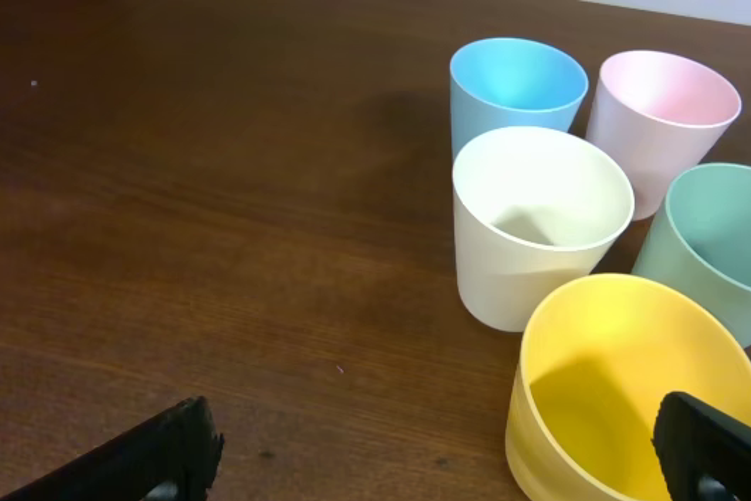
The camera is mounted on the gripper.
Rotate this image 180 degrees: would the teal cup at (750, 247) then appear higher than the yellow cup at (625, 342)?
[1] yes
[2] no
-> 2
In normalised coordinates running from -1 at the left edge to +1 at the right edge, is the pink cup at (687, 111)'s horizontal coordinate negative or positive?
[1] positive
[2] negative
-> 1
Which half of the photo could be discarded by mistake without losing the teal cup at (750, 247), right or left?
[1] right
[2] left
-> 2
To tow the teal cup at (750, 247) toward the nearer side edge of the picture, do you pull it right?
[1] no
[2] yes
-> 2
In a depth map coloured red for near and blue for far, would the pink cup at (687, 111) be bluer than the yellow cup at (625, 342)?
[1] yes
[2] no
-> 1
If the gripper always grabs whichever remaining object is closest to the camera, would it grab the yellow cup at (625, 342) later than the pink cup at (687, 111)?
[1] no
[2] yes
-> 1
